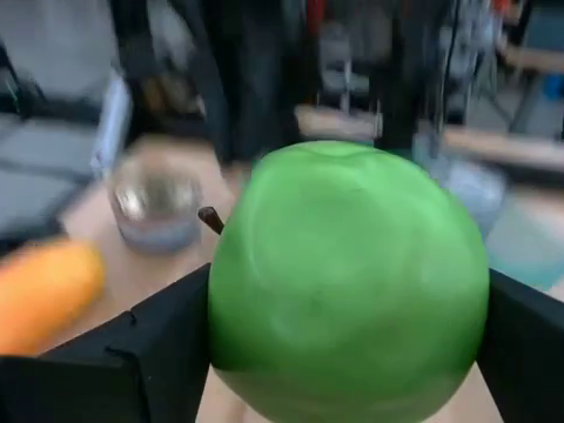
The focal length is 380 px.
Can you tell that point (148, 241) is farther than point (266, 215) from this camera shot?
Yes

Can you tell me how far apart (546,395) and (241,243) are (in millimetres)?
66

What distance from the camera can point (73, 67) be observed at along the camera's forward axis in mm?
3057

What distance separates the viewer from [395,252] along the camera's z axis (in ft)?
0.250

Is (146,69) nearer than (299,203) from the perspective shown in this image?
No

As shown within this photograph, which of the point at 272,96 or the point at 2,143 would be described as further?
the point at 2,143

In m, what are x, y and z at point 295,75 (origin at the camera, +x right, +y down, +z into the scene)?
(0.008, -0.078, 0.217)

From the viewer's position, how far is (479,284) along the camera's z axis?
8.1 cm

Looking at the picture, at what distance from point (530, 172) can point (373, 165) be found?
1.805ft

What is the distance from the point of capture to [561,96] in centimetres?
315.2

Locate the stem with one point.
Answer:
(210, 217)

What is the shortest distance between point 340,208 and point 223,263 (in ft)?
0.095

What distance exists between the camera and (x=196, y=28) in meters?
0.218

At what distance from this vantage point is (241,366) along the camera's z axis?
81 mm

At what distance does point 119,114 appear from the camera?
490mm

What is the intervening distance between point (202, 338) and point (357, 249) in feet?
0.136

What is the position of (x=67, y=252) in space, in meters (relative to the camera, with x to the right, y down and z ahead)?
(-0.160, 0.030, 0.291)

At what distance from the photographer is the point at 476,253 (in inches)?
3.26
